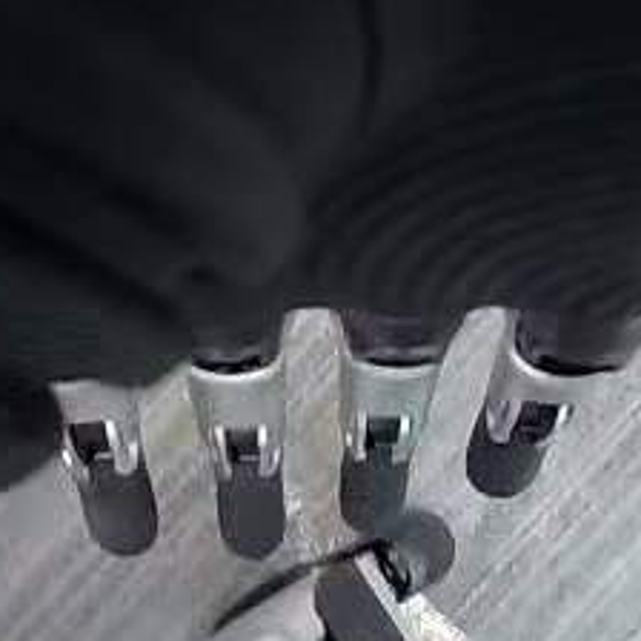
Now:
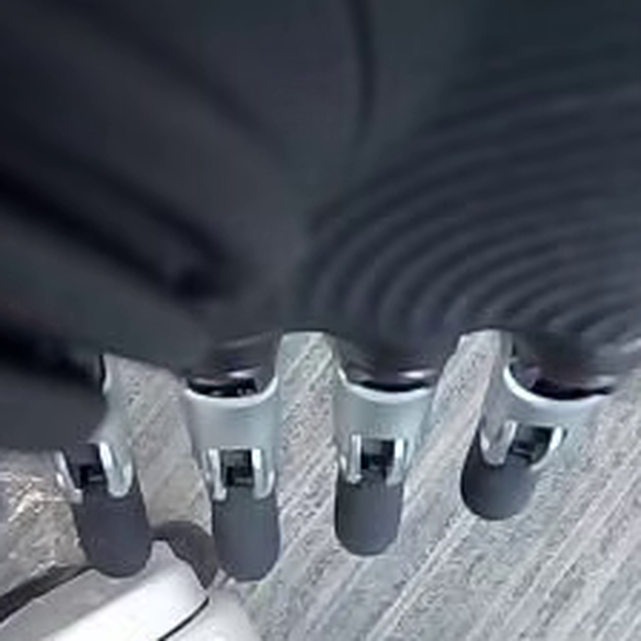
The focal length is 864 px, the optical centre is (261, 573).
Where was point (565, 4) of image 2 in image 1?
on the gripper
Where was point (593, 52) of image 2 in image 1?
on the gripper
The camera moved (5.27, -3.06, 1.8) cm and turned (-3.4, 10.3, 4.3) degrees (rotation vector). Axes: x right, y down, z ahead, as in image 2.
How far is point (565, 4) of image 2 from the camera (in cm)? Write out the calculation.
Match in image 1: it moves with the camera, so can't triangulate
Depth: about 5.6 cm
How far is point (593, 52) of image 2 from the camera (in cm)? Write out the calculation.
Match in image 1: it moves with the camera, so can't triangulate
Depth: about 6.0 cm
